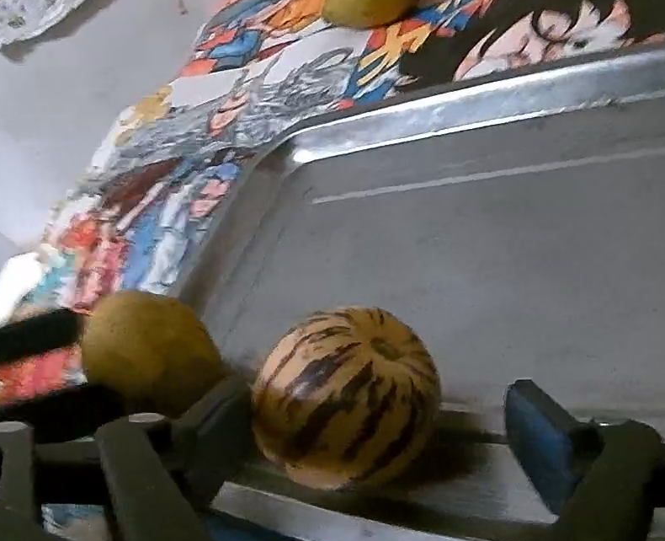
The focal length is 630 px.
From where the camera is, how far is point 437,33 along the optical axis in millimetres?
355

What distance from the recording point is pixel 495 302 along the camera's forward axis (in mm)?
207

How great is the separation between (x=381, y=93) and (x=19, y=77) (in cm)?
70.5

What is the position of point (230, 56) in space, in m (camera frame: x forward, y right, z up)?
(0.510, -0.089, 0.181)

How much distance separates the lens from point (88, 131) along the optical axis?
2.862ft

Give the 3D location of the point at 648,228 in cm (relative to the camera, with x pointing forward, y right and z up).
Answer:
(18.5, 10.2, 1.3)

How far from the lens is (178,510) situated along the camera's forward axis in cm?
7.2

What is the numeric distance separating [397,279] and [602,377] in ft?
0.31

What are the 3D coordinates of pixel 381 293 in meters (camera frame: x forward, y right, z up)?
(0.241, 0.019, -0.009)

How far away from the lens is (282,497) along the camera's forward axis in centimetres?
18.5

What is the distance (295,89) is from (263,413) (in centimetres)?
29.4

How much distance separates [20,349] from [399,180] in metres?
0.19

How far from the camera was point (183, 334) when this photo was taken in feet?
0.78

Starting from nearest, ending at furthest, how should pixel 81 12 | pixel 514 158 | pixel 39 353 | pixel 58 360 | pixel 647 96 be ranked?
pixel 647 96 → pixel 514 158 → pixel 39 353 → pixel 58 360 → pixel 81 12

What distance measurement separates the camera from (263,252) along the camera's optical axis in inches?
12.07

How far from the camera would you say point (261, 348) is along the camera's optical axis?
0.861ft

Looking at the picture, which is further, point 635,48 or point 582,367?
point 635,48

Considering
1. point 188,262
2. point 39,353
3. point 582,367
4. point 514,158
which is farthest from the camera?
point 188,262

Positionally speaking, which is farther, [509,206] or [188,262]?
[188,262]

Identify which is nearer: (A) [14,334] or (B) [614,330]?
(B) [614,330]

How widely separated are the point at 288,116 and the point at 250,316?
0.16 meters

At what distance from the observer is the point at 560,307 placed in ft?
0.62

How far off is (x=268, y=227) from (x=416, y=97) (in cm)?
9.8
